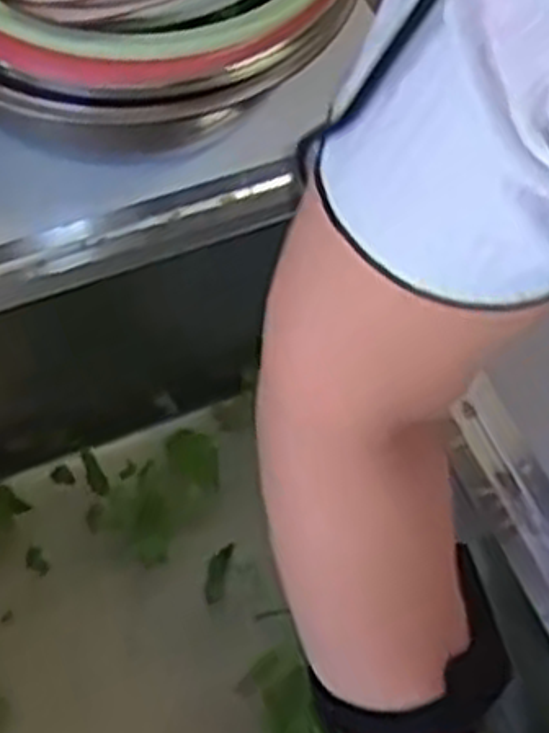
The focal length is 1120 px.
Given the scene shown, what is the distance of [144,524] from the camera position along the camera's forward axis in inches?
27.91

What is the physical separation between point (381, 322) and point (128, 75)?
0.217 metres

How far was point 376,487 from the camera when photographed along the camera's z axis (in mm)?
427

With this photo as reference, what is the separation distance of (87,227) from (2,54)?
118 mm

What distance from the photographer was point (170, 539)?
71.9cm

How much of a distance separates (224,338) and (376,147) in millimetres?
419

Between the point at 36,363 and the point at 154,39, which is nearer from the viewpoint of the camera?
the point at 154,39

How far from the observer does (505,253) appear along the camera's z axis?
1.101 feet

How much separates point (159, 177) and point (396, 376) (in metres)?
0.280

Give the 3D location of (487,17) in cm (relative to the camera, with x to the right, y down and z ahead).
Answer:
(5.4, -8.8, 28.2)

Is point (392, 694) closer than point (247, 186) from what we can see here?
Yes

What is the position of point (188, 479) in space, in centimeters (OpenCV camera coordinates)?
(-5.7, 7.2, 73.9)

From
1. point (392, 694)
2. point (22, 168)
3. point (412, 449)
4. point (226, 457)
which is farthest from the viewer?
point (226, 457)

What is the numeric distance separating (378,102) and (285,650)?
1.410 ft

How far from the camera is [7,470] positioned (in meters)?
0.758

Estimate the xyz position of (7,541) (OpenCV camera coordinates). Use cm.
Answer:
(-17.2, 11.2, 72.6)

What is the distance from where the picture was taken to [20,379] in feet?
2.482

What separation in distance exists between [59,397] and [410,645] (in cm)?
37.3

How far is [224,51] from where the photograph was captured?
21.25 inches

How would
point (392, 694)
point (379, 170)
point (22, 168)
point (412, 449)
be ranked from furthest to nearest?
point (22, 168)
point (392, 694)
point (412, 449)
point (379, 170)

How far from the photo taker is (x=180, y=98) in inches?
21.43

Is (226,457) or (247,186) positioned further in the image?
(226,457)

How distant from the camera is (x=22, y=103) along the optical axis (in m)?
0.550
